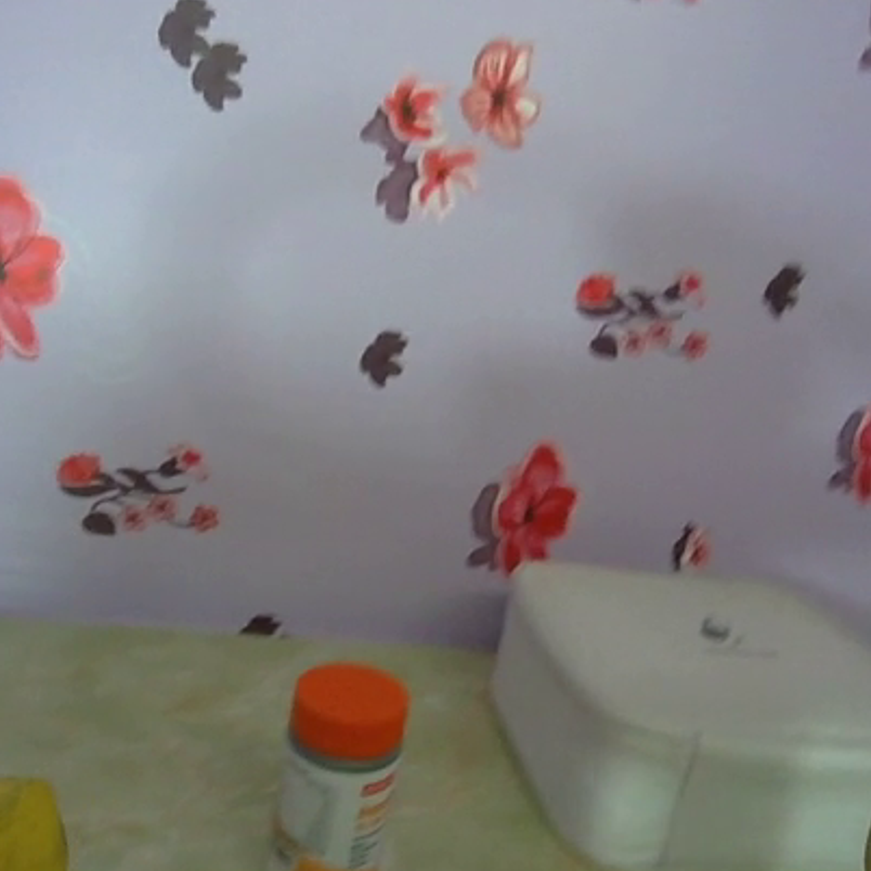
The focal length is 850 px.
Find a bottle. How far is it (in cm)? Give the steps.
Location: (347, 731)
Edge pixels: (281, 782), (388, 801)
Apparent span = √((388 - 281)² + (801 - 782)²) = 109 px
Real span ≈ 4.8 cm
Distance = focal length × real span / apparent span = 850 × 4.8 / 109 = 37.4 cm
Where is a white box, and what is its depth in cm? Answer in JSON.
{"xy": [703, 726], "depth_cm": 44.6}
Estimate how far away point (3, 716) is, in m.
0.492
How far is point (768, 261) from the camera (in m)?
0.684
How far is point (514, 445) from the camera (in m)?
0.682
